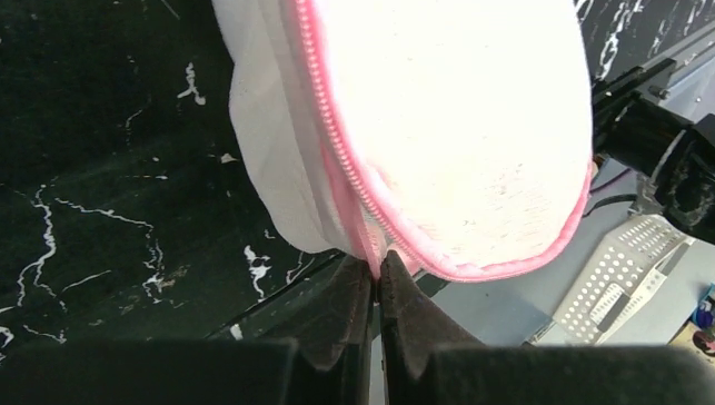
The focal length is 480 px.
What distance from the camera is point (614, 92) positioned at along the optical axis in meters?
0.422

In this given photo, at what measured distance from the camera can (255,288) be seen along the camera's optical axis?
25.1cm

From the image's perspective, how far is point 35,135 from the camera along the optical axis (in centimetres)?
14.5

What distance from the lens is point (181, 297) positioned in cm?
22.1

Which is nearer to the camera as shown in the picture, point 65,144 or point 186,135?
point 65,144

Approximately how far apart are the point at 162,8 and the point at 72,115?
4.2cm

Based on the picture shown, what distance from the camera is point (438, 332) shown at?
8.2 cm

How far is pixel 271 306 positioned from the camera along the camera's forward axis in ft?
0.894

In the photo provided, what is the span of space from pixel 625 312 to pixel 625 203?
0.581 feet

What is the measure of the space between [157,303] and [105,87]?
0.102 metres

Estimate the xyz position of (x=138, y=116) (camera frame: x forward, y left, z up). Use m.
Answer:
(0.161, 0.072, 0.028)

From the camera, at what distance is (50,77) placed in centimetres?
13.8

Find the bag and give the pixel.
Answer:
(455, 79)

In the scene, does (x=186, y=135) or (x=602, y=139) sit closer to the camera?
(x=186, y=135)

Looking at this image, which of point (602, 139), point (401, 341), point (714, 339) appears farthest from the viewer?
point (714, 339)

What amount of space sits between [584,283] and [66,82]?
2.578 feet

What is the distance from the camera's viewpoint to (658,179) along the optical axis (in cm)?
40.9

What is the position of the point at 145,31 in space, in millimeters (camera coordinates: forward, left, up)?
(147, 64, 52)
